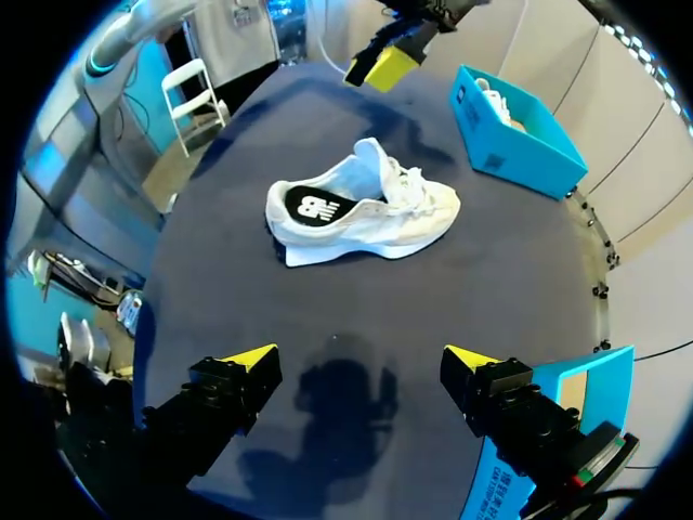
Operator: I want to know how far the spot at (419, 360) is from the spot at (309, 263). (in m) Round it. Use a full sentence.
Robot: Taking depth into account, the spot at (419, 360) and the spot at (309, 263) are 0.21 m apart.
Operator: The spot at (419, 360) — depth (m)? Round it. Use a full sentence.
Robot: The depth of the spot at (419, 360) is 0.29 m.
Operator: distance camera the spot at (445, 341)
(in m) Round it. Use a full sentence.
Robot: The z-distance from the camera to the spot at (445, 341) is 0.30 m.
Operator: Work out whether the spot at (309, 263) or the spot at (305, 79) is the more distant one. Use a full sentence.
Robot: Comparing the spot at (305, 79) and the spot at (309, 263), the more distant object is the spot at (305, 79).
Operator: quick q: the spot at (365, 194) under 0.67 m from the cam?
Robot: yes
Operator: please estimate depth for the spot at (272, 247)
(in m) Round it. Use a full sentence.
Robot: Along the camera's viewing axis, the spot at (272, 247) is 0.34 m out.
